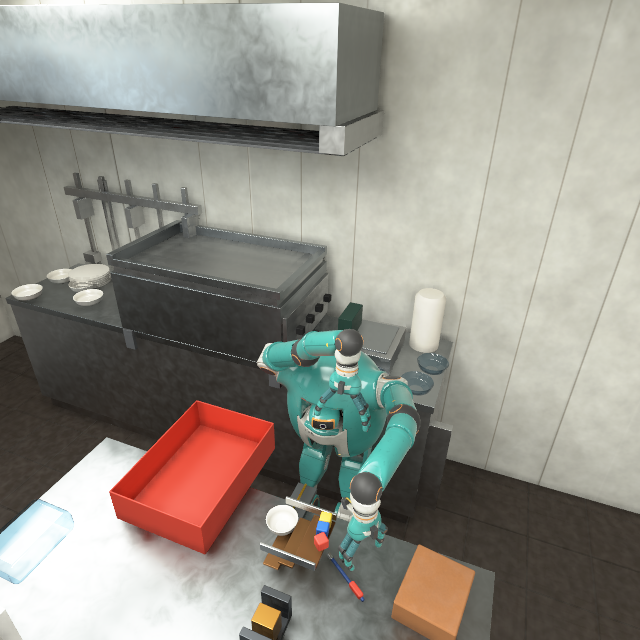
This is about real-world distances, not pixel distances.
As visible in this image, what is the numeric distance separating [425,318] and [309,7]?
4.569 feet

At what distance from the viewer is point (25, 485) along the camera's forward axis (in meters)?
2.716

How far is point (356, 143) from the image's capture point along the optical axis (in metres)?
1.868

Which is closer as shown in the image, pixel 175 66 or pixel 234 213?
pixel 175 66

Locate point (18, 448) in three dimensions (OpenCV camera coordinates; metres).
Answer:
(-1.871, 0.797, 2.959)

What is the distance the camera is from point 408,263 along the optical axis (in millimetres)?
2435

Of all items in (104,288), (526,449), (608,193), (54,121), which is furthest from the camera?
(104,288)

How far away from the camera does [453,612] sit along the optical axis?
124.6 centimetres

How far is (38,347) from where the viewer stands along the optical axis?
2.997 m

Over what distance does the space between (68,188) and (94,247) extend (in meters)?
0.402

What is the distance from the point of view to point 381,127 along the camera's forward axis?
7.079 feet

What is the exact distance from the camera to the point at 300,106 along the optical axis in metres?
1.715

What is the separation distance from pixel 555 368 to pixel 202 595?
192.6cm

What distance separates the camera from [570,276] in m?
2.172

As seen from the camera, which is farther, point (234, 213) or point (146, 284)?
point (234, 213)

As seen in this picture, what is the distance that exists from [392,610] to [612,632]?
1.466m

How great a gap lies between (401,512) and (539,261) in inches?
55.98

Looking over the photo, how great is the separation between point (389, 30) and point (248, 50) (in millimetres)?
664

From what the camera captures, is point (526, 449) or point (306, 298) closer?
point (306, 298)

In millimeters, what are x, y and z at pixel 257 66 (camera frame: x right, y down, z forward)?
(-224, -907, 1706)

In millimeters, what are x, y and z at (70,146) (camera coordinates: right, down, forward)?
(-1515, -1053, 2895)

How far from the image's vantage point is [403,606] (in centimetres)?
125.7

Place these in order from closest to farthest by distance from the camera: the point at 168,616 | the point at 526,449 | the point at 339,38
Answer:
the point at 168,616 < the point at 339,38 < the point at 526,449
